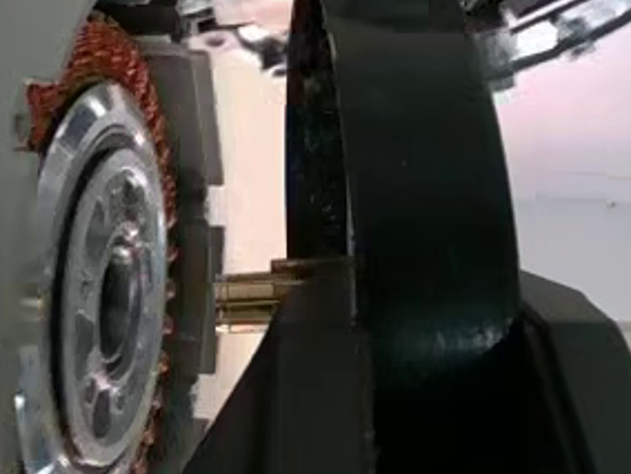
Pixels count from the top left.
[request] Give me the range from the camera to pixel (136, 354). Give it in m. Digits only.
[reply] 0.123
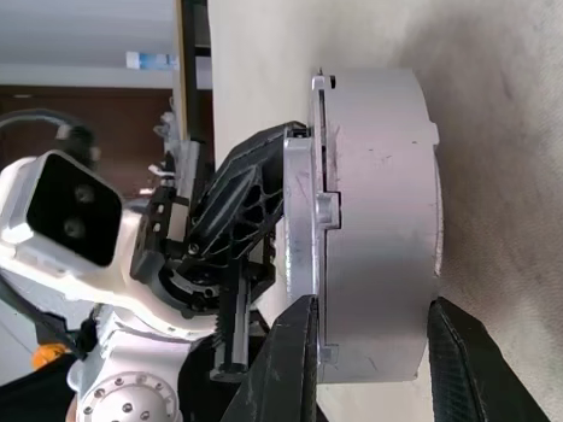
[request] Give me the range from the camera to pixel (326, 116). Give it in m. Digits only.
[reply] 0.099
